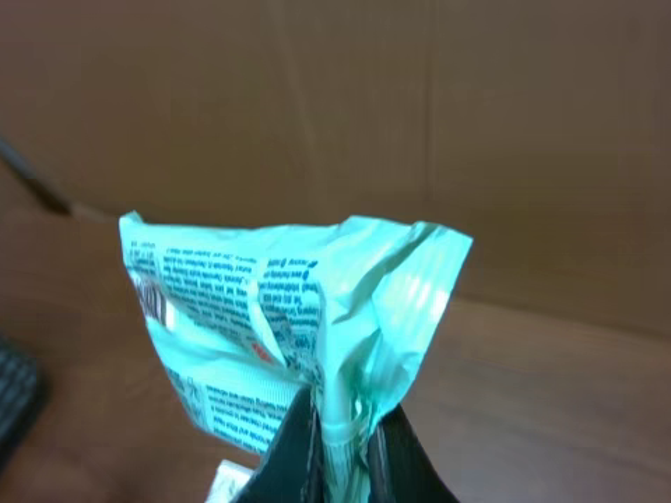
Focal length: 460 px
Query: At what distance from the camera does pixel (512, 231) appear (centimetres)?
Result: 52.2
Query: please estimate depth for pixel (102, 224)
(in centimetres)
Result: 89.4
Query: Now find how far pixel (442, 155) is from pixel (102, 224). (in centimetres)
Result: 70.8
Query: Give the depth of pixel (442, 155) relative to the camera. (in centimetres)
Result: 47.6
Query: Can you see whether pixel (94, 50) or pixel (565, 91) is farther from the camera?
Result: pixel (94, 50)
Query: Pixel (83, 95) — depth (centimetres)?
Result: 63.0
